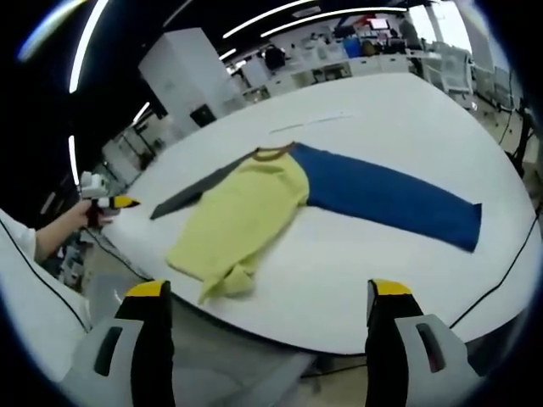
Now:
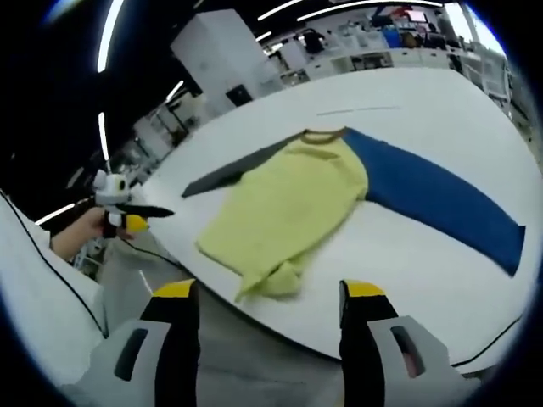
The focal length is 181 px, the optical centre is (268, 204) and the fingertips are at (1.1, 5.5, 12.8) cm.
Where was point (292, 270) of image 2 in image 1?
[243, 271]
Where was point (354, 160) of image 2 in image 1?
[297, 172]
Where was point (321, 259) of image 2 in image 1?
[269, 260]
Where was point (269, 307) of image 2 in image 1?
[227, 305]
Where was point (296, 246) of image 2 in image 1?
[246, 250]
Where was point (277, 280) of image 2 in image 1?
[231, 281]
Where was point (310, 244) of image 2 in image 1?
[257, 247]
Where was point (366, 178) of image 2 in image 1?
[307, 186]
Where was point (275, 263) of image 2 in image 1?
[228, 266]
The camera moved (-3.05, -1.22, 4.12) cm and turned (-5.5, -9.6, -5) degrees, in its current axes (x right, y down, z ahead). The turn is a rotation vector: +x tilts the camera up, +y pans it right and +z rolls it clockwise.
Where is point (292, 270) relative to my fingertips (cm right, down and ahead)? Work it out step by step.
Same point in image 1: (243, 271)
Lens distortion: too large to triangulate
Estimated depth: about 20.7 cm
Right of the camera: about 2.9 cm
Down from the camera: about 8.1 cm
Offset = (right, down, depth) - fingertips = (2.9, 8.1, 20.7) - (1.1, 5.5, 12.8) = (1.8, 2.6, 7.9) cm
If I closed now, would that point be between the fingertips? no
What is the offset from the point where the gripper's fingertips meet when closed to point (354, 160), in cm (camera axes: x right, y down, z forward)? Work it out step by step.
Same point in image 1: (297, 172)
Lens distortion: too large to triangulate
Estimated depth: about 29.7 cm
Right of the camera: about 15.6 cm
Down from the camera: about -7.9 cm
Offset = (right, down, depth) - fingertips = (15.6, -7.9, 29.7) - (1.1, 5.5, 12.8) = (14.5, -13.4, 16.9) cm
If I closed now, would that point be between the fingertips? no
